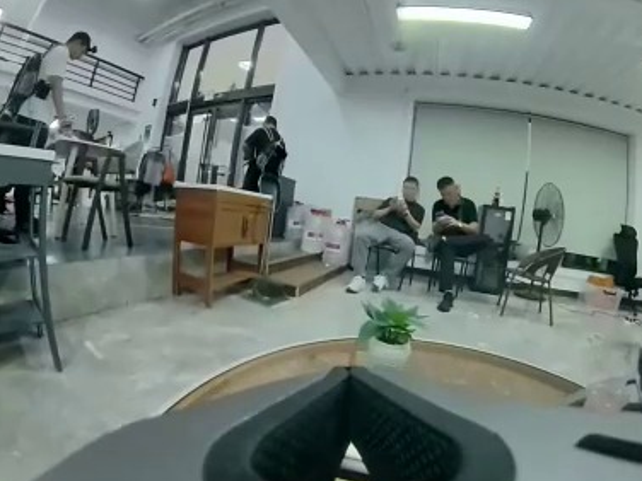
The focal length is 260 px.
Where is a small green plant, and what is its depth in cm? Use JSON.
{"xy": [391, 324], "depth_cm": 36.8}
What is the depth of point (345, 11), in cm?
219.8
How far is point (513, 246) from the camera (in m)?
3.188
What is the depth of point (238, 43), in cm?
475.9
